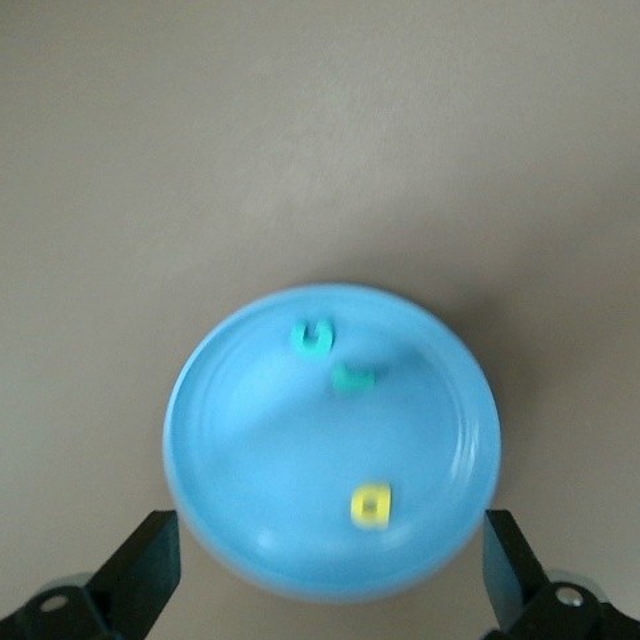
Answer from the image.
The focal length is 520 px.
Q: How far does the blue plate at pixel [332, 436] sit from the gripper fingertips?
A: 0.158 m.
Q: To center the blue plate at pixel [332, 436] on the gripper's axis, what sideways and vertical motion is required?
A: 0.010 m left / 0.020 m down.
